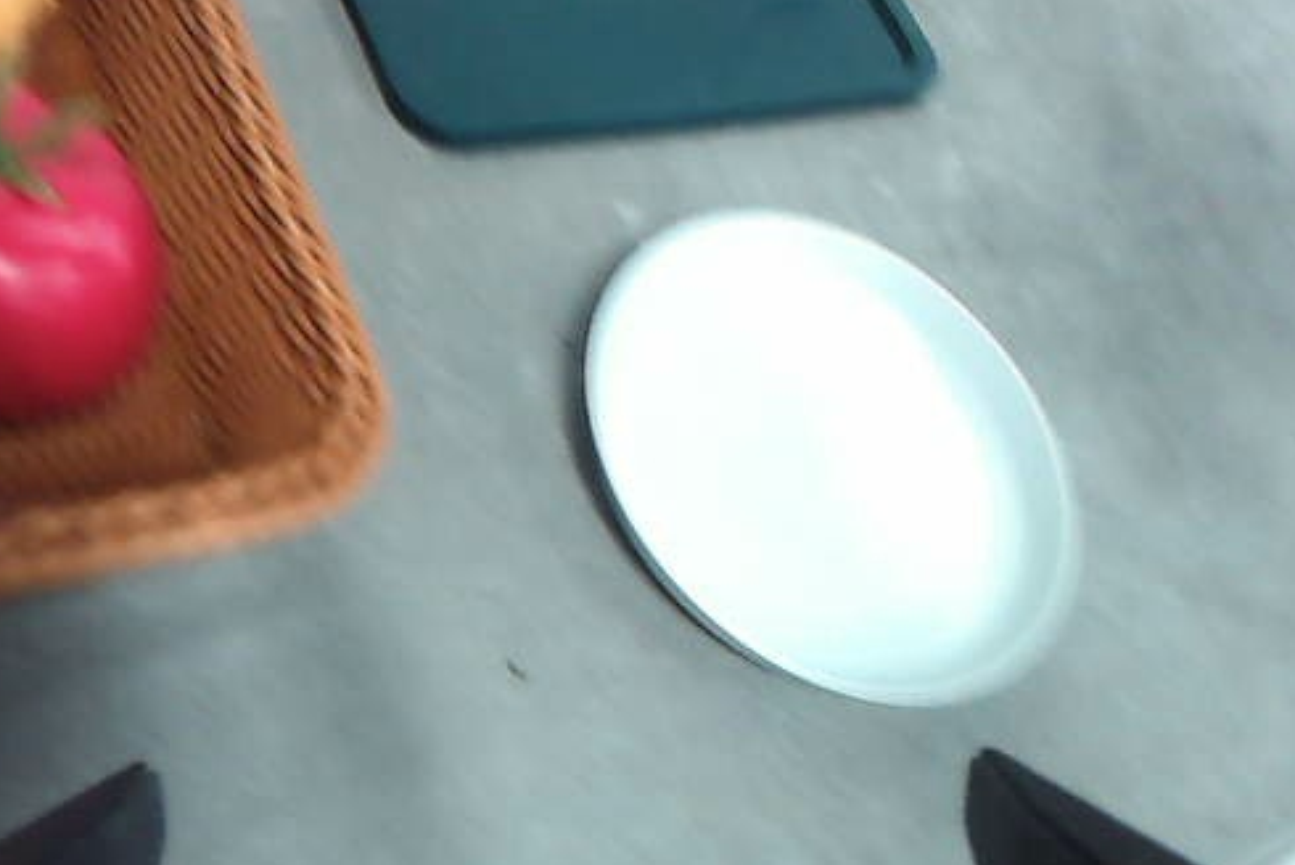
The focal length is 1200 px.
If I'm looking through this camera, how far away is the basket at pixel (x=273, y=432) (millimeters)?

roughly 319 mm

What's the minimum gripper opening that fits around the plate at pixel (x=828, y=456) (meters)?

roughly 0.20 m

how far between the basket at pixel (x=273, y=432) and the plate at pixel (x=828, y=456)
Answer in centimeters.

roughly 20 cm

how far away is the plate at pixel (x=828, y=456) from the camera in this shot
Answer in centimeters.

roughly 43 cm

